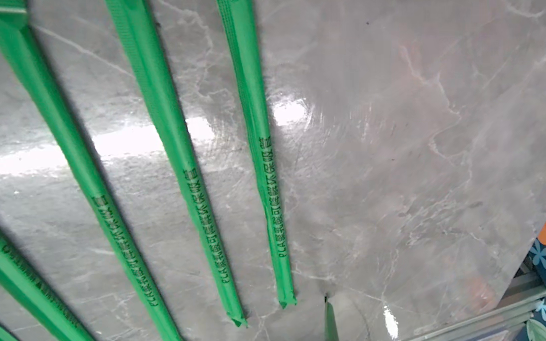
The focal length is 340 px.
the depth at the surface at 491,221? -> 24.7 centimeters
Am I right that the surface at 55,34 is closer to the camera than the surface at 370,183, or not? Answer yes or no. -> yes
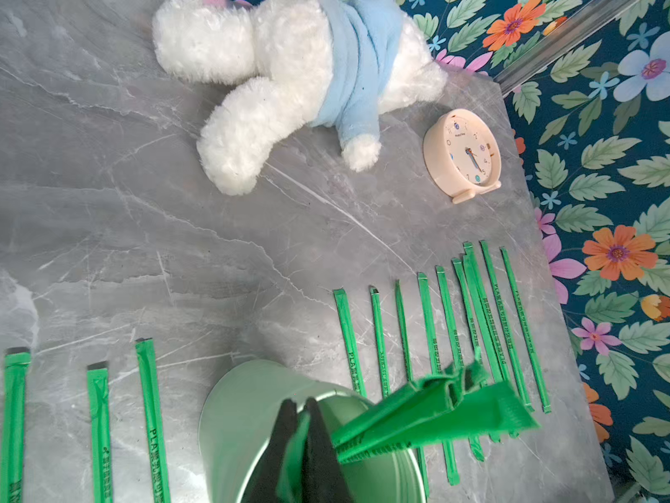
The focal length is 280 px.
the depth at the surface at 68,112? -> 23.0 centimeters
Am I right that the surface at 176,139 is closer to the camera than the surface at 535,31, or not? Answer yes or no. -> yes
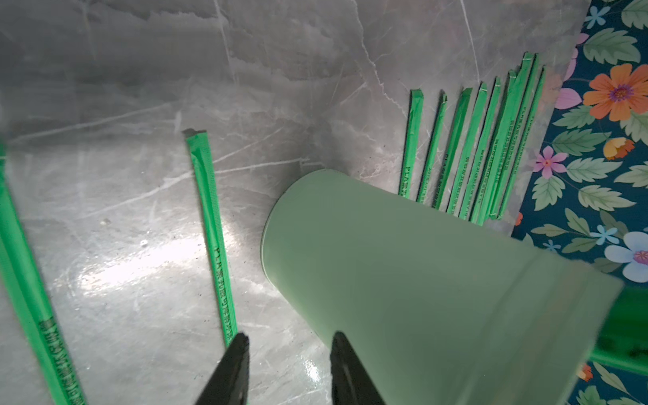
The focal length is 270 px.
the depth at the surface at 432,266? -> 12.2 centimeters
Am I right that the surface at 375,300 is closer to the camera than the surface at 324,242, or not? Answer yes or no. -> yes
